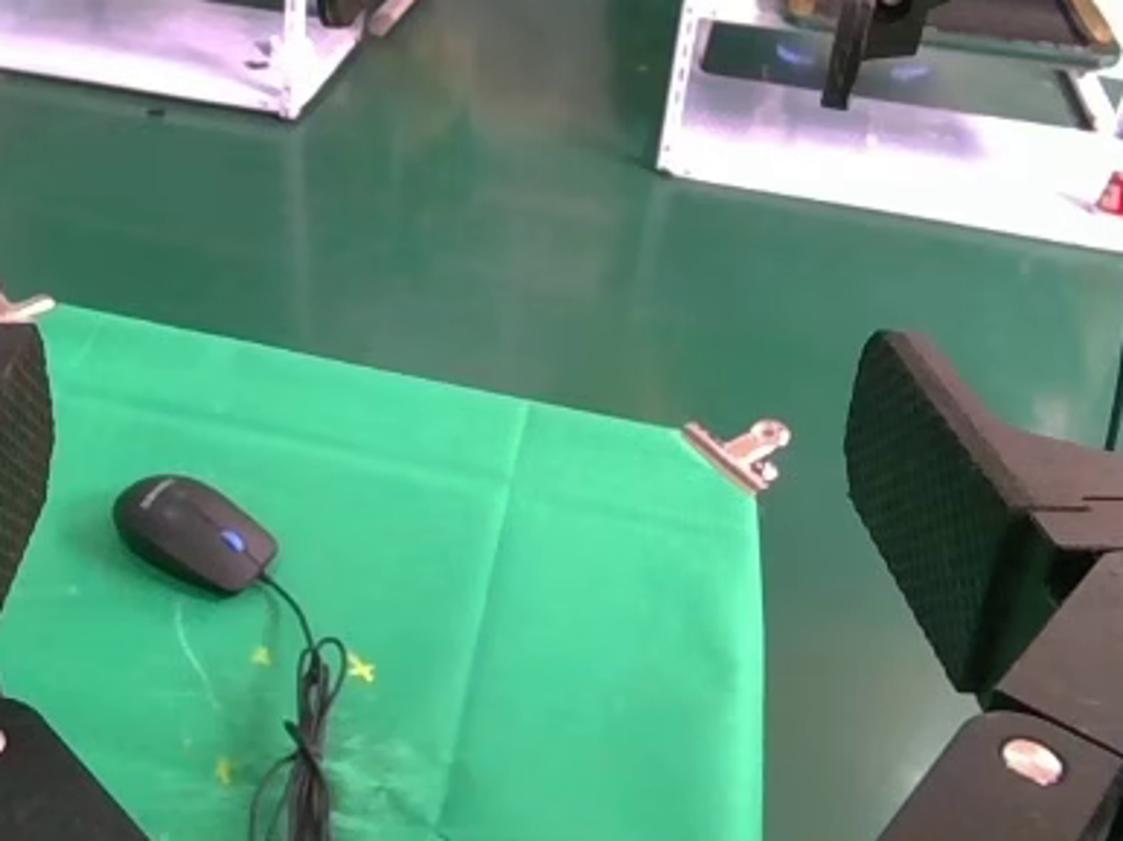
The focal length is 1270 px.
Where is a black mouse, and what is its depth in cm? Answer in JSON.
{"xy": [196, 531], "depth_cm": 74.6}
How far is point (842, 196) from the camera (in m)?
2.321
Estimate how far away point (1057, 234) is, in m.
2.262
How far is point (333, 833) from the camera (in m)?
0.620
